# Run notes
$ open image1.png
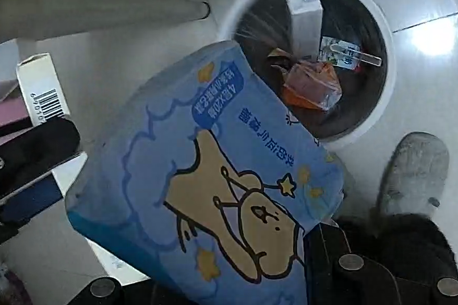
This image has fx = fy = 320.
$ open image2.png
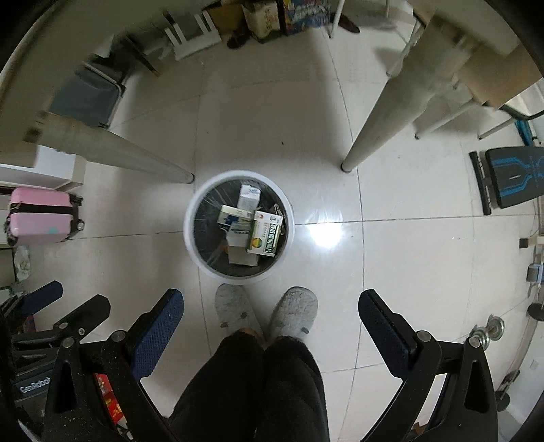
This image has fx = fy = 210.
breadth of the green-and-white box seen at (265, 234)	6.2 cm.
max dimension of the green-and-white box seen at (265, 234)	9.4 cm.
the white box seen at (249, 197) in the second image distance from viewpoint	48.3 cm.
